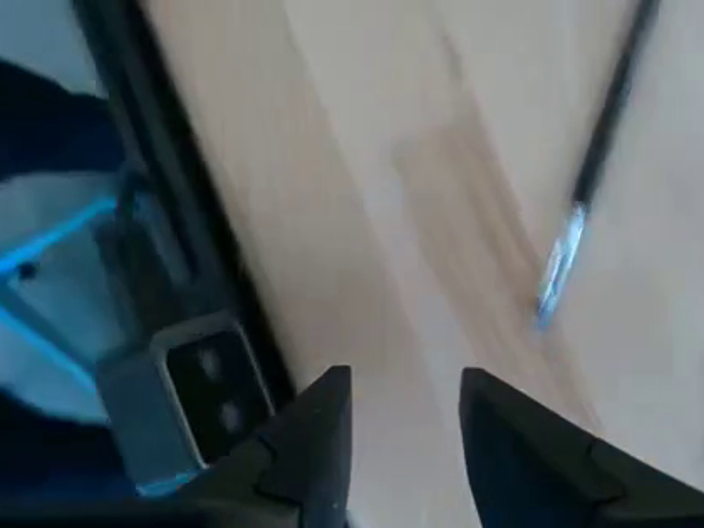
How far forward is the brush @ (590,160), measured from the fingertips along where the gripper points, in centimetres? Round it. 8 cm
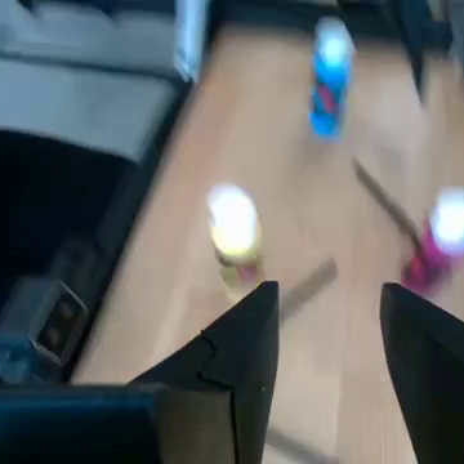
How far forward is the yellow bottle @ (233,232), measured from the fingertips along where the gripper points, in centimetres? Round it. 15 cm
